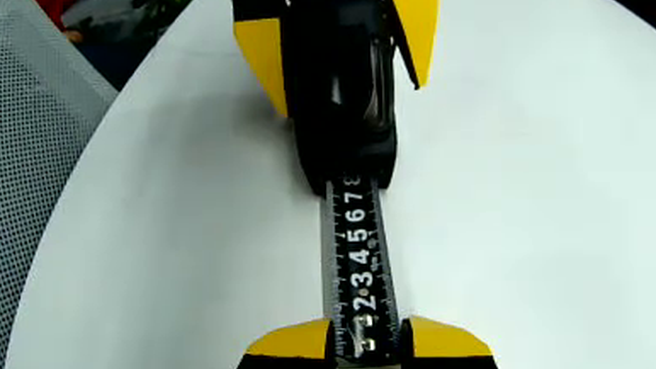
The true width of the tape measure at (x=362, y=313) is 2 cm.
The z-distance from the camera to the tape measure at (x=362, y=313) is 12 cm.
